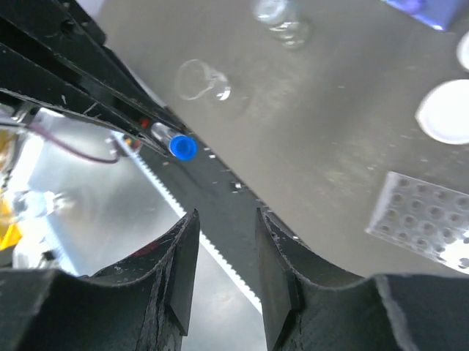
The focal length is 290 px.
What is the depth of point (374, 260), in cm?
35.7
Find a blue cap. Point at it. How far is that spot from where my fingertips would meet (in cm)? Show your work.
Where the fingertips would meet: at (227, 216), depth ≈ 14.9 cm
Blue cap: at (183, 146), depth ≈ 15.6 cm
Forward = object depth − fingertip depth = 15.6 − 14.9 = 0.7 cm
Right of the fingertips ≈ -2.4 cm
Down from the fingertips ≈ -3.7 cm
Distance = √(forward² + right² + down²) = √(0.7² + (-2.4)² + (-3.7)²) = 4.5 cm
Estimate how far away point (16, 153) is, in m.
0.82
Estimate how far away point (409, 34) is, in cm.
33.2
